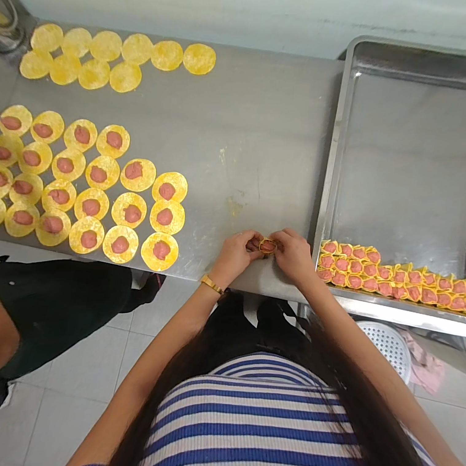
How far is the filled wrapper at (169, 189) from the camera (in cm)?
51.8
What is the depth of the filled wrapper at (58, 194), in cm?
52.6
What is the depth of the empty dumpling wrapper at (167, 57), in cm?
57.2
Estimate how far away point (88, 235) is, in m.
0.499
